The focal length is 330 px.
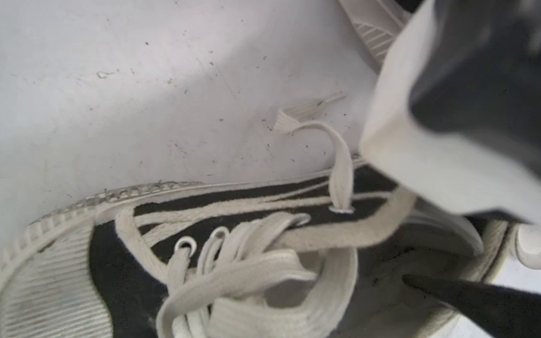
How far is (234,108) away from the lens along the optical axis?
0.18 m

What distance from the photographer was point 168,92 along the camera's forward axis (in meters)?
0.16

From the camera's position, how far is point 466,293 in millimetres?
127

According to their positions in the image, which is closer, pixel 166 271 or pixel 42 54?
pixel 166 271

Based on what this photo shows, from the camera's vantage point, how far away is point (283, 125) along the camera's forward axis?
189mm

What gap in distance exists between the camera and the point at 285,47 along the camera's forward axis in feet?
0.61

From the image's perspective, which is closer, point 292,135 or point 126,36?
point 126,36

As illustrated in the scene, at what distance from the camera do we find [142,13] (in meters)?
0.15

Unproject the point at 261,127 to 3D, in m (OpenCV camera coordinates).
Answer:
(-0.006, -0.022, 0.184)

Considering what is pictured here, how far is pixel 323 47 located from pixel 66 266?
0.16m

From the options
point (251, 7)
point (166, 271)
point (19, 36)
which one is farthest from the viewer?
point (251, 7)

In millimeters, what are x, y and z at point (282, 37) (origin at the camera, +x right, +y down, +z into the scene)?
(6, -69, 184)

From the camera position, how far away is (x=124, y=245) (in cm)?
11.0

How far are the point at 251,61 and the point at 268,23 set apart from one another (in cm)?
2.2

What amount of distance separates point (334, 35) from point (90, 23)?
0.13 m

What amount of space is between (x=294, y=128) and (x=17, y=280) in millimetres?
142

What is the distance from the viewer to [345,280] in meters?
0.09

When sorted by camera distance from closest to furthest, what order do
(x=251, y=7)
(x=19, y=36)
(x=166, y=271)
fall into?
(x=166, y=271)
(x=19, y=36)
(x=251, y=7)

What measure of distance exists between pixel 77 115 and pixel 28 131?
0.02 metres

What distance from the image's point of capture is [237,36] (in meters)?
0.17

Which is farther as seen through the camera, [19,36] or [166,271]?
[19,36]

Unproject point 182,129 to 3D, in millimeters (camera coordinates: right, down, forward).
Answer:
(-46, -19, 166)

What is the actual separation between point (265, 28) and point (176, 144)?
0.252 feet
